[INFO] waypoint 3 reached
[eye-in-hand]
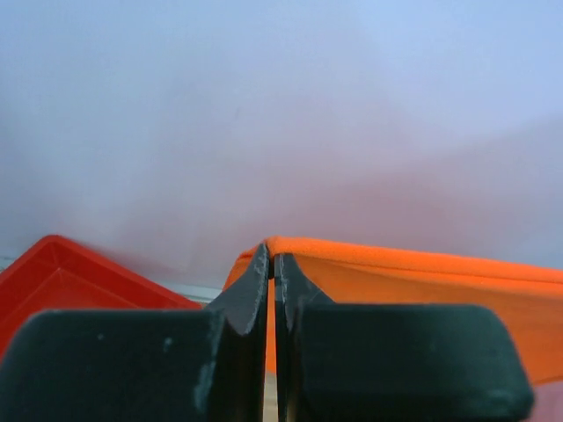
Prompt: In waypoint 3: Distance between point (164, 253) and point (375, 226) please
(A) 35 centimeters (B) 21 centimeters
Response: A

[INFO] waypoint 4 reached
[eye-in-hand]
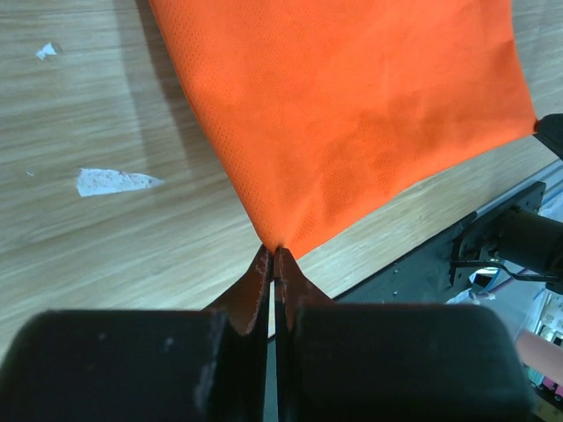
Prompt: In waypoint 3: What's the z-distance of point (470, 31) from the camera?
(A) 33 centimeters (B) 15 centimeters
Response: A

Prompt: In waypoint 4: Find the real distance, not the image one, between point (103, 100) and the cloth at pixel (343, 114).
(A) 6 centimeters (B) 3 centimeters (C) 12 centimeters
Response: C

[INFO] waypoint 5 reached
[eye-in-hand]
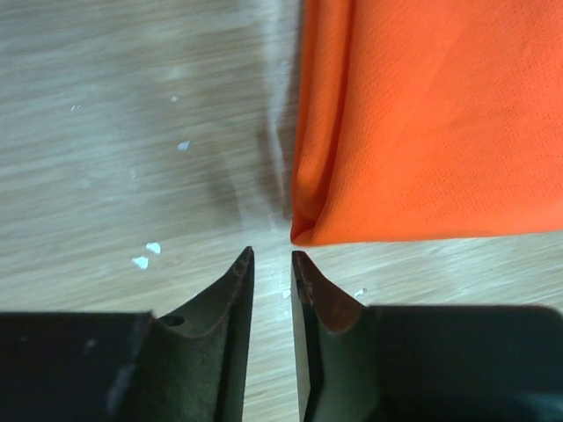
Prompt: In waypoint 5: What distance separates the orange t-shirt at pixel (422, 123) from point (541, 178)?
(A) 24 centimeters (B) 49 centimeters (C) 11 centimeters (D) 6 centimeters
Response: D

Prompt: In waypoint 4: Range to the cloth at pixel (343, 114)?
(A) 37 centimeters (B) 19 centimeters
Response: B

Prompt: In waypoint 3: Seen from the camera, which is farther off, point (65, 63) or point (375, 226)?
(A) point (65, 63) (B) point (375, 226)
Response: B

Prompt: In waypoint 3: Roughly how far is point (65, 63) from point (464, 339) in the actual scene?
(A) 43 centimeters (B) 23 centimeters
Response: A

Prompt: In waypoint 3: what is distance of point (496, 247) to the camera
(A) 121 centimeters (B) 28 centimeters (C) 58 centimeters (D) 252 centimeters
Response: C

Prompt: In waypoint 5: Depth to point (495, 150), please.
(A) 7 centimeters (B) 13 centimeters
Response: B

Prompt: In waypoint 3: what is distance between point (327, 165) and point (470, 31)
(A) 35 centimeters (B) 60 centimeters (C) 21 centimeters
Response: C

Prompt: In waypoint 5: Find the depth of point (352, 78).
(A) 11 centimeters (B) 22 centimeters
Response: A

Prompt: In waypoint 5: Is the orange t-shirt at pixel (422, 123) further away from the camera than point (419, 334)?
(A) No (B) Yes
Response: B

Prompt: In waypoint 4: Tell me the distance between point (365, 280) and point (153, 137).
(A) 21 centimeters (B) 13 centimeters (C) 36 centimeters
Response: A

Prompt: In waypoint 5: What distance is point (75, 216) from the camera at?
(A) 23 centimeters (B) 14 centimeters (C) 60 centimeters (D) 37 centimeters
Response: B

